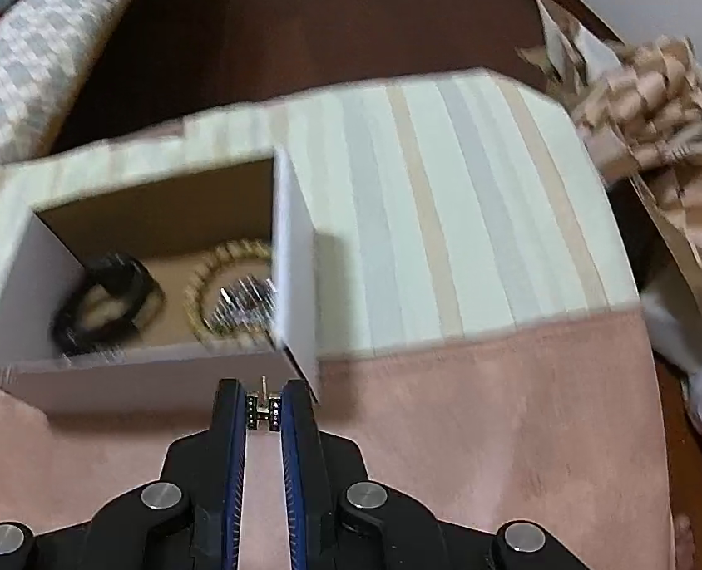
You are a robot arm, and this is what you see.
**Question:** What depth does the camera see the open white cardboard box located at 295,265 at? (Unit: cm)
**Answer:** 24.1 cm

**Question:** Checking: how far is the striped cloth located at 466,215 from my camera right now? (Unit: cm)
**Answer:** 30.9 cm

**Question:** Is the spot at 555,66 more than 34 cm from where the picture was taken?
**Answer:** yes

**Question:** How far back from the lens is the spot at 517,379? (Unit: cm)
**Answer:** 24.9 cm

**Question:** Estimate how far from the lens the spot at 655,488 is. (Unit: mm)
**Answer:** 204 mm

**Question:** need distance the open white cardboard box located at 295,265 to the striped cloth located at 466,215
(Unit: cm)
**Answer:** 12.3 cm

